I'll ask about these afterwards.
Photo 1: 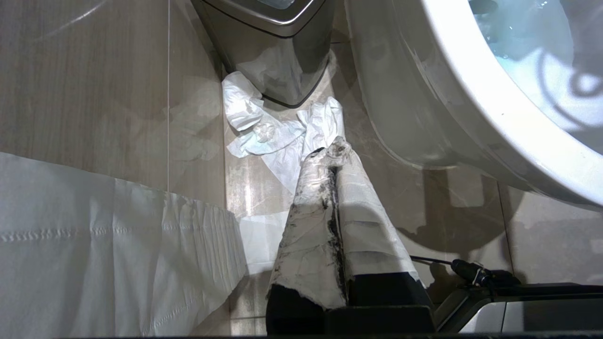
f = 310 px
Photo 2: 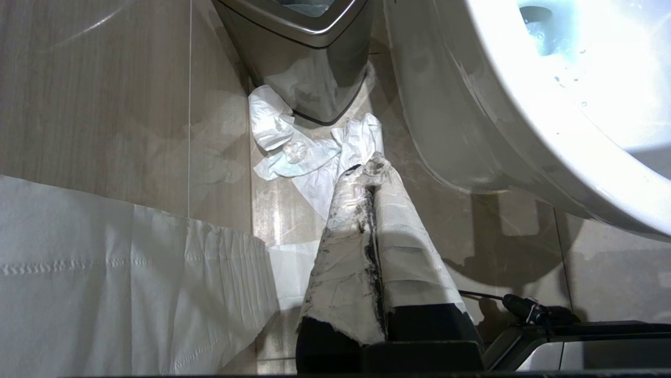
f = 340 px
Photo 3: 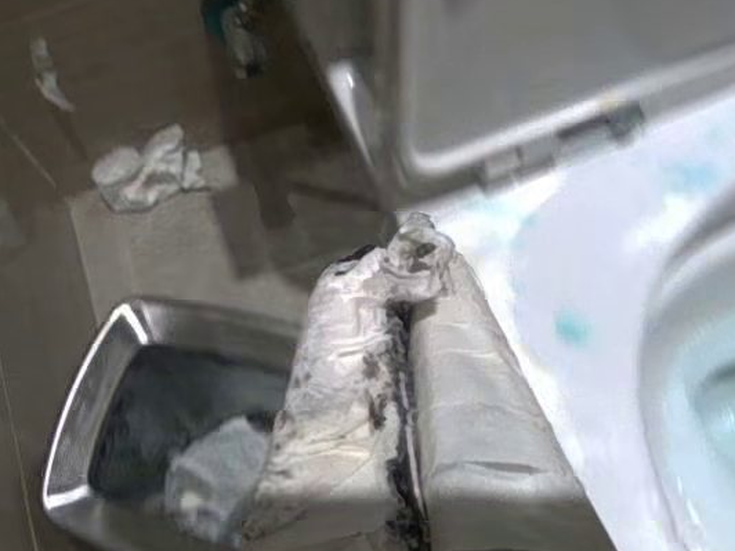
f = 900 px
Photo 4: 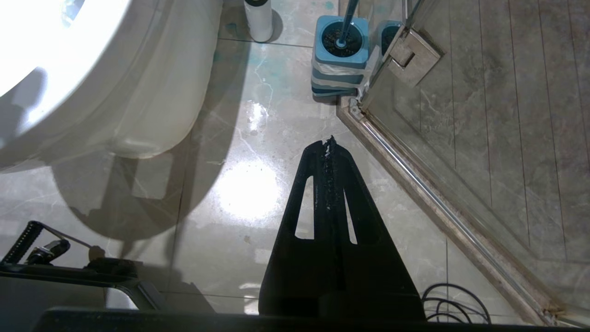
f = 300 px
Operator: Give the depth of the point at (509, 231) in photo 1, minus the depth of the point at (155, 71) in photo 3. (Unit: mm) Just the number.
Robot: -241
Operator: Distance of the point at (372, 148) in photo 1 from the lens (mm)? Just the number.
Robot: 721
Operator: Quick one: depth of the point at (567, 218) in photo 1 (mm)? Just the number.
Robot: 680
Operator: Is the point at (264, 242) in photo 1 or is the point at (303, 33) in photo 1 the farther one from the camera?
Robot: point at (264, 242) in photo 1
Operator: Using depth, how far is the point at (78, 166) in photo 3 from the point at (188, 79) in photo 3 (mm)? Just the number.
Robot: 175
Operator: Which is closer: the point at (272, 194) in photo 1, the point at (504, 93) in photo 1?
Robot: point at (504, 93) in photo 1
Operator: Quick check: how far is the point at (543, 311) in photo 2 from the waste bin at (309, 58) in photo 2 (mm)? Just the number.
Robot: 503
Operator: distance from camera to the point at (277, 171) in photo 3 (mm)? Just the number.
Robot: 1037
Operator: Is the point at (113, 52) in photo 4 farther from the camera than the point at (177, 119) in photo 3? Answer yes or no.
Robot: no
